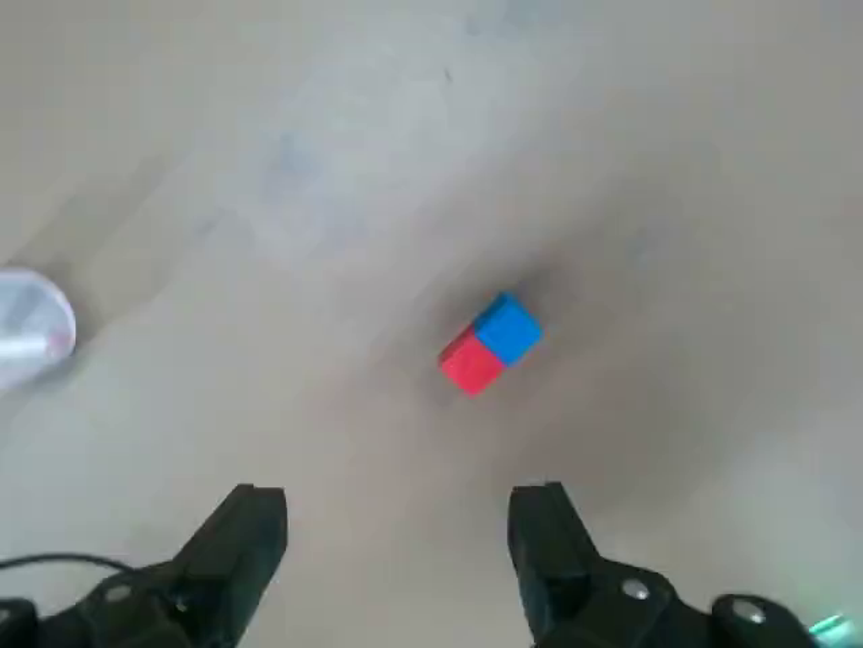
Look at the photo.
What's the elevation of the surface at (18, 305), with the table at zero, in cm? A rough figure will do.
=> 4 centimeters.
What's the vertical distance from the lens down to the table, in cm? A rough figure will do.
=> 39 centimeters.
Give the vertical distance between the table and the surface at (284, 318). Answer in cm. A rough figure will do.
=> 0 centimeters.
